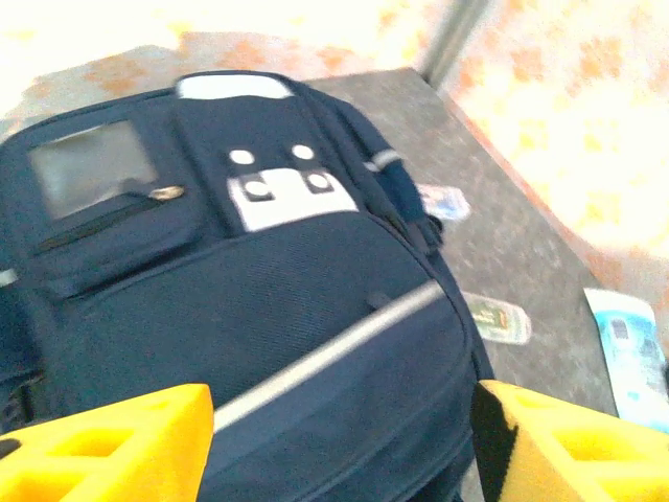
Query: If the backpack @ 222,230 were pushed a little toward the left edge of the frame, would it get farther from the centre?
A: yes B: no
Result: A
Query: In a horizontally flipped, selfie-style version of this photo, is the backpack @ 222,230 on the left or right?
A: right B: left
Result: A
